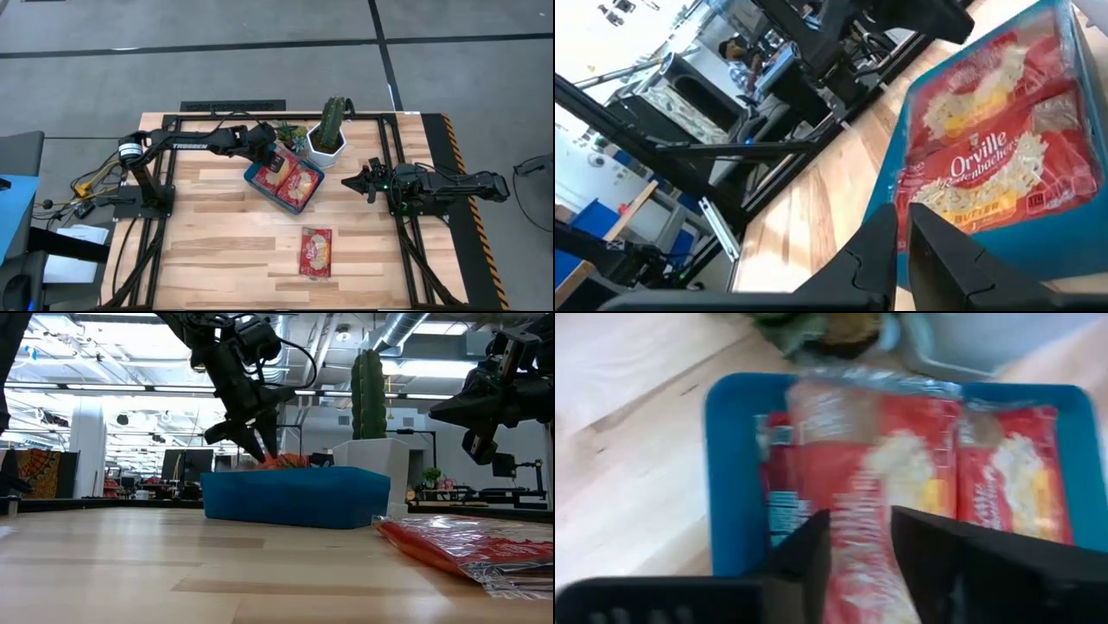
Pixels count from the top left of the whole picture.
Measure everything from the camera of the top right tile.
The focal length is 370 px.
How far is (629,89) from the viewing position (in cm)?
396.5

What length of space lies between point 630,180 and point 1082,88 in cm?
431.7

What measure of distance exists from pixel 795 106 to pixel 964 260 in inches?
46.29

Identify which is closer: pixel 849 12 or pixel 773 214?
pixel 849 12

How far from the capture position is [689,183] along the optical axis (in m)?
0.777

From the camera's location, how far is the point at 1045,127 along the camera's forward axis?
22.4 centimetres

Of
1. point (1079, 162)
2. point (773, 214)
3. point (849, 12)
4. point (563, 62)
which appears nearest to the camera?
point (1079, 162)

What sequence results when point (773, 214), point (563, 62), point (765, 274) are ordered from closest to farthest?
point (765, 274), point (773, 214), point (563, 62)

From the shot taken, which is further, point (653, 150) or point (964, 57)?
point (653, 150)

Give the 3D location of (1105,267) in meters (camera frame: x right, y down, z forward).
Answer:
(0.156, 0.064, 0.194)

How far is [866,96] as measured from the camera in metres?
0.729

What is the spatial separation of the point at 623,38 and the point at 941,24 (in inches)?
164.00

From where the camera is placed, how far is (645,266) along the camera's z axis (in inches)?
34.38

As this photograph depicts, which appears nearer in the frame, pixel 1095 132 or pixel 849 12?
pixel 1095 132

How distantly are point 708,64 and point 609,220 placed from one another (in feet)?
6.350

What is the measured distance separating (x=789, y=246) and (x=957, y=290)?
21.11 inches

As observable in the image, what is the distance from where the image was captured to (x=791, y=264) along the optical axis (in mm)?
527

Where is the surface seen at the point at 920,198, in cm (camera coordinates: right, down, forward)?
(6.7, 3.2, 27.2)

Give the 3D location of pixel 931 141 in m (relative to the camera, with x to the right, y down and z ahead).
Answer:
(0.087, -0.012, 0.314)

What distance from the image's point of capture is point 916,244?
85 mm

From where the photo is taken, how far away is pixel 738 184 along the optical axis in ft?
3.601

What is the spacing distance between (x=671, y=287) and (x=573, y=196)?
3.389 meters

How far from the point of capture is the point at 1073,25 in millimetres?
276
